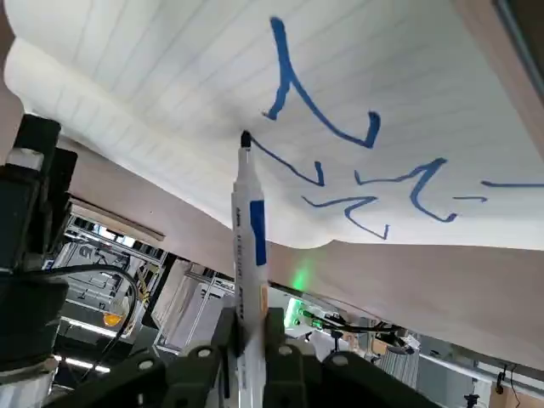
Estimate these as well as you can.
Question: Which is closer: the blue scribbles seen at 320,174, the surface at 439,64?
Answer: The surface at 439,64 sits closer.

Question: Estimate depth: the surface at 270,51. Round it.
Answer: 0.09 m or so.

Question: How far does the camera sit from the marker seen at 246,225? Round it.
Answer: I'd say 0.13 m.

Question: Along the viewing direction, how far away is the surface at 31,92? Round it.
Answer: The camera is 0.18 m from the surface at 31,92.

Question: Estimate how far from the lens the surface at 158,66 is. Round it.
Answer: Looks like 0.12 m.

